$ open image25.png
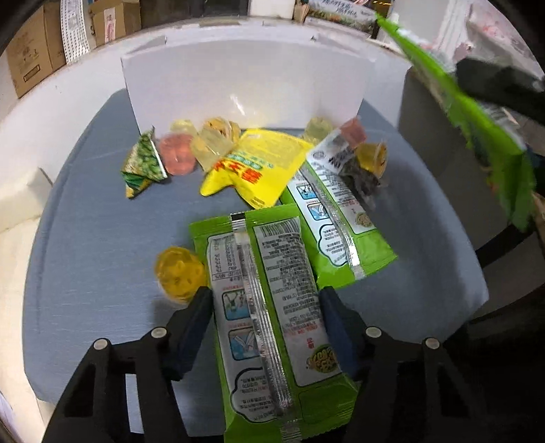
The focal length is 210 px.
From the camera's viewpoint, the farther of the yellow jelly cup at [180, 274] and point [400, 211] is point [400, 211].
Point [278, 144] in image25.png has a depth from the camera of 218 mm.
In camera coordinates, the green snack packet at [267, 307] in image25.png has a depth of 107 mm.
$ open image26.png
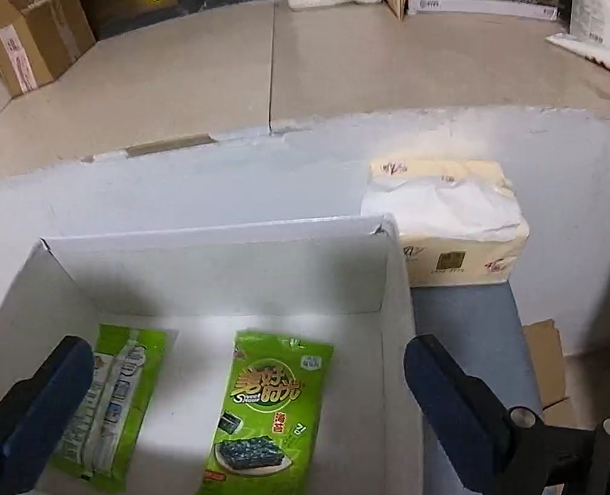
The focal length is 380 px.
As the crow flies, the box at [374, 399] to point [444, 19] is 514 mm.
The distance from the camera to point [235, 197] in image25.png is 193 mm.
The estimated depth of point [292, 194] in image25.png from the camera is 175 mm.
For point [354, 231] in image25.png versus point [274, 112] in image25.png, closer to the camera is point [354, 231] in image25.png.
